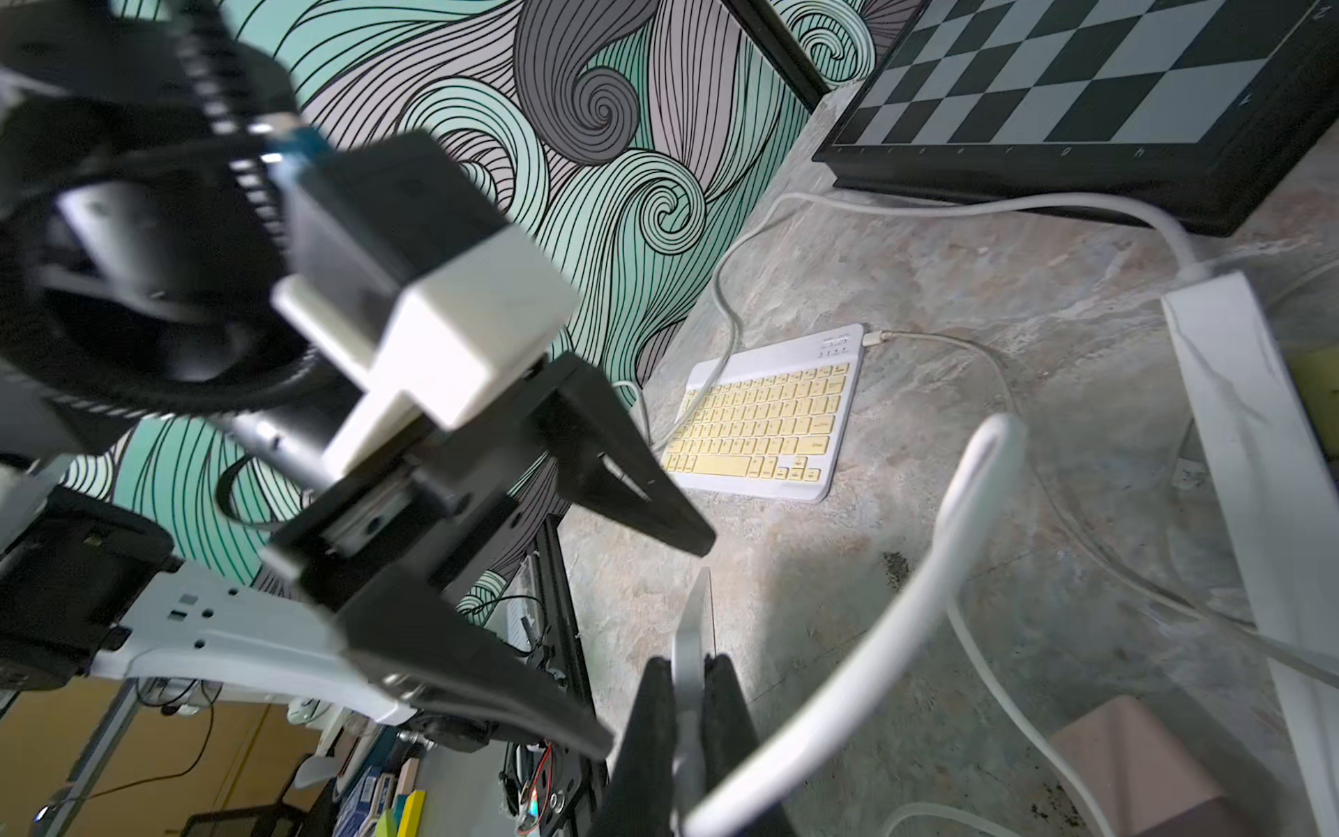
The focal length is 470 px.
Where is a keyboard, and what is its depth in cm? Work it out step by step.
Pixel: (760, 440)
Opposite edges: (750, 495), (769, 346)
Size in the image = sqrt((769 - 750)^2 + (495 - 346)^2) = 150 px
Actual size ≈ 14.7 cm
Distance from the camera = focal length * actual size / size in the image = 470 * 14.7 / 150 = 46.1 cm
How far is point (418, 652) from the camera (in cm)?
12.9
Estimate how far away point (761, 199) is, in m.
0.665
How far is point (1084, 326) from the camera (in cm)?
26.2
